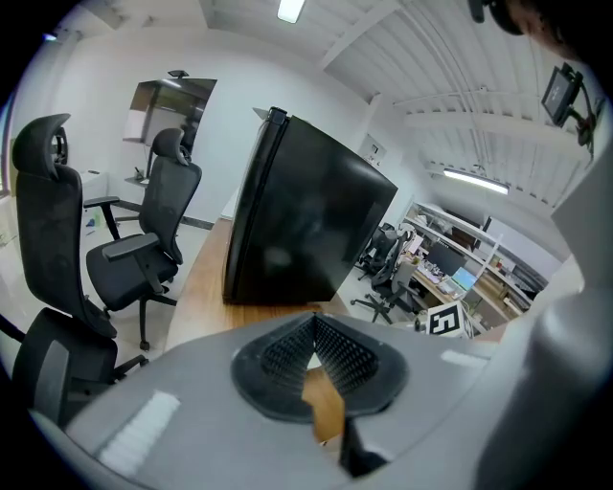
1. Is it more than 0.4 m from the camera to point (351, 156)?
No
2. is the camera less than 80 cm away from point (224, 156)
No
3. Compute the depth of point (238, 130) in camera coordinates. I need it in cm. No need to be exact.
135 cm.
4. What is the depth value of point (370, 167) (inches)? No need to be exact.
About 12 in from the camera.
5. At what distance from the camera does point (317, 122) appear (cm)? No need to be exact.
Point (317, 122) sits about 153 cm away.
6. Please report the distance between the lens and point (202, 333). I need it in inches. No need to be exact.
About 10 in.
